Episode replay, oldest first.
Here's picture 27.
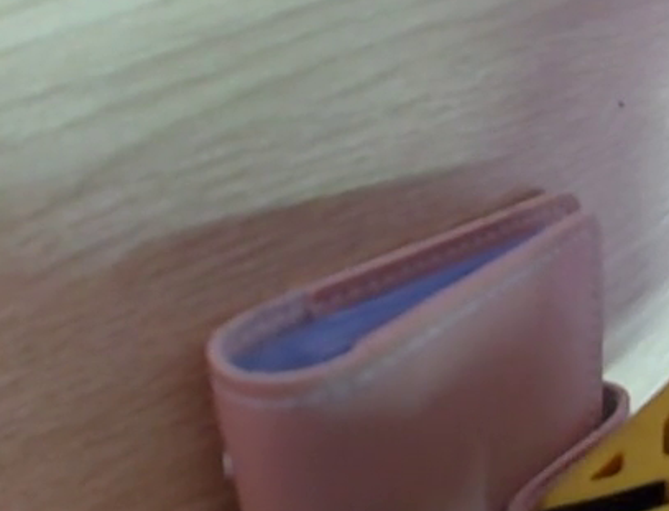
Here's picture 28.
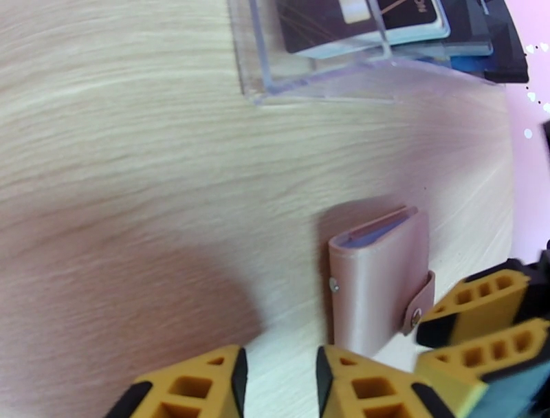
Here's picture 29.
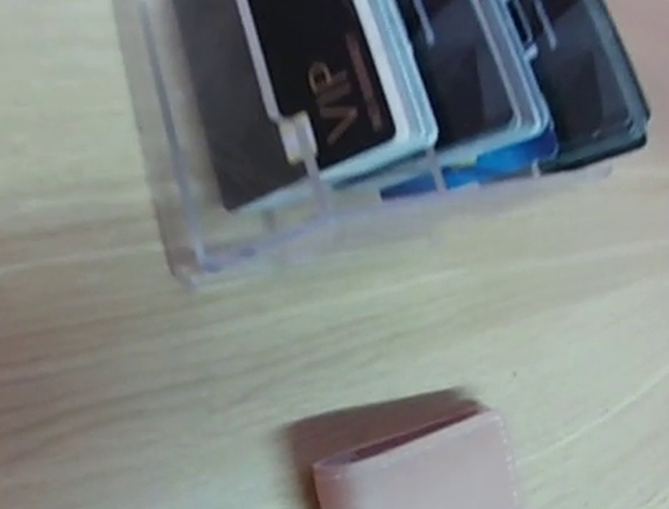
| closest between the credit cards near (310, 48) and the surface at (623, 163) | the credit cards near (310, 48) |
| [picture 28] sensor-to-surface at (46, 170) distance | 0.057 m |
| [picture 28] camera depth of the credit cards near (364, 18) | 0.069 m |
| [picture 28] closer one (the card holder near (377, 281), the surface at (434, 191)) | the card holder near (377, 281) |
